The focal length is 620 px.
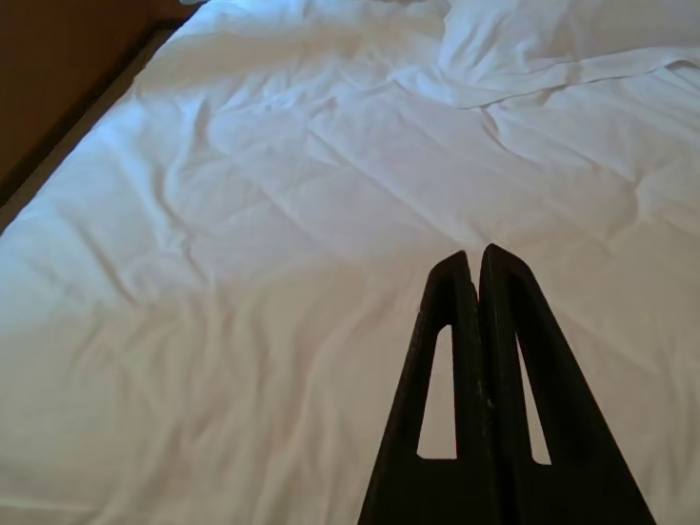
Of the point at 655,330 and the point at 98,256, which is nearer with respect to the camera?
the point at 655,330

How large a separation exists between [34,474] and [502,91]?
678mm

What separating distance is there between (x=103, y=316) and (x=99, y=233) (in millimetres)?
124

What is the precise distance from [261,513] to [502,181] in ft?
1.401

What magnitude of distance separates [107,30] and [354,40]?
1.668 m

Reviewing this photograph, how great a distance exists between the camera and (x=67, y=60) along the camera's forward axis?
6.896 feet

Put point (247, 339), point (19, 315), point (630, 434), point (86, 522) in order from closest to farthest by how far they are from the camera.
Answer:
1. point (630, 434)
2. point (86, 522)
3. point (247, 339)
4. point (19, 315)

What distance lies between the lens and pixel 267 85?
883mm

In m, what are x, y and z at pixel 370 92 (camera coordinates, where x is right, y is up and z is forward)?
(0.029, 0.230, 0.847)

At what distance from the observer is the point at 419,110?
0.803 meters

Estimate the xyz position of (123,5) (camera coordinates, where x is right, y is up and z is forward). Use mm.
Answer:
(-828, 948, 2412)

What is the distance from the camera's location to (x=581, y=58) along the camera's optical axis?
83.0 cm

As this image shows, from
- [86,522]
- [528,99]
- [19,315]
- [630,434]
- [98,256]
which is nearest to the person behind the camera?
[630,434]

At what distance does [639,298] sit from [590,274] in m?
0.049

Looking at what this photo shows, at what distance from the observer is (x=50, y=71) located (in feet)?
6.632

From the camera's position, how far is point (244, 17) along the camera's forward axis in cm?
108.4

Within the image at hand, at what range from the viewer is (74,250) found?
2.110 ft

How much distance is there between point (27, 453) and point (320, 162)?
415 millimetres

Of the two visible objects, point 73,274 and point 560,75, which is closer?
point 73,274

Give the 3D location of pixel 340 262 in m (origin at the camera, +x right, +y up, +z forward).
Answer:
(-0.008, 0.000, 0.591)

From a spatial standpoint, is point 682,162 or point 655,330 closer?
point 655,330

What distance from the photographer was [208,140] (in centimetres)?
78.3

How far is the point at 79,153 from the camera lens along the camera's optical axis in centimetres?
80.6
